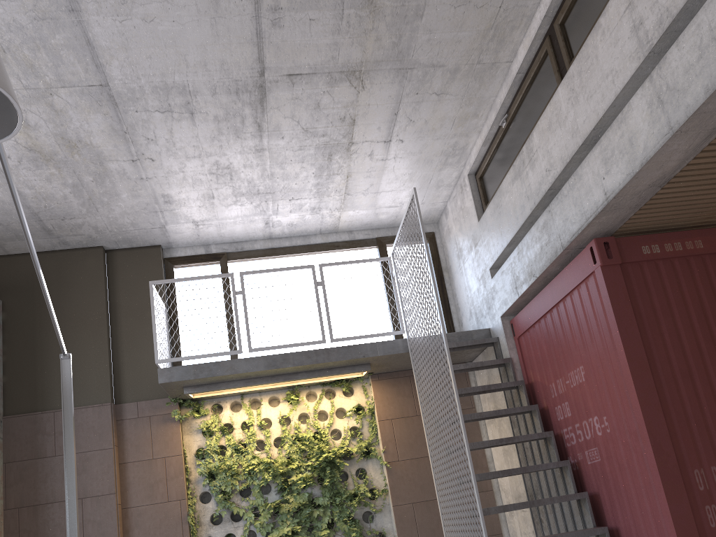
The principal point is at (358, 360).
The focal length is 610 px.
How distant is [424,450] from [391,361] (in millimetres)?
1173

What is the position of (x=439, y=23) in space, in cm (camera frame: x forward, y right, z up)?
(496, 66, 273)

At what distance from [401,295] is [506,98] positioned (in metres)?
2.19

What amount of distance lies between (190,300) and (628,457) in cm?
537

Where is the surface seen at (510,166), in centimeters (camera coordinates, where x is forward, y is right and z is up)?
(601, 150, 191)

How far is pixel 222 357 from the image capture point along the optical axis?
755 centimetres

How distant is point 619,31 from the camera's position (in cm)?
397

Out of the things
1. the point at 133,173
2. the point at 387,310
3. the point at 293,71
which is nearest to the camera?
the point at 293,71

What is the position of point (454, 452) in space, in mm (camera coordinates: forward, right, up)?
(5412, 855, -811)

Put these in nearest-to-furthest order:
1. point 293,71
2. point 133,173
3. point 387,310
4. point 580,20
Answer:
1. point 580,20
2. point 293,71
3. point 133,173
4. point 387,310

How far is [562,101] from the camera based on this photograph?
4772 millimetres

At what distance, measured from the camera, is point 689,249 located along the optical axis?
485cm

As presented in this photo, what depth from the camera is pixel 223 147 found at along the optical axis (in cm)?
606

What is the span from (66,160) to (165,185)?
3.24 ft

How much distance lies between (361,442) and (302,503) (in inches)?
40.1

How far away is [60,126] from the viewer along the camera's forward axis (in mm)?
5400

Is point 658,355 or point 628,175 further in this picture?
point 658,355

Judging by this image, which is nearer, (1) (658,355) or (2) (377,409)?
(1) (658,355)

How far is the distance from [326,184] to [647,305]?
12.5ft

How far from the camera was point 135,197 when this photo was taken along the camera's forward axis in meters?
6.64

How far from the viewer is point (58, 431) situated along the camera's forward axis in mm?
6842

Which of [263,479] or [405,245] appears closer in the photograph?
[405,245]

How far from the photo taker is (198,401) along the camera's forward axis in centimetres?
735
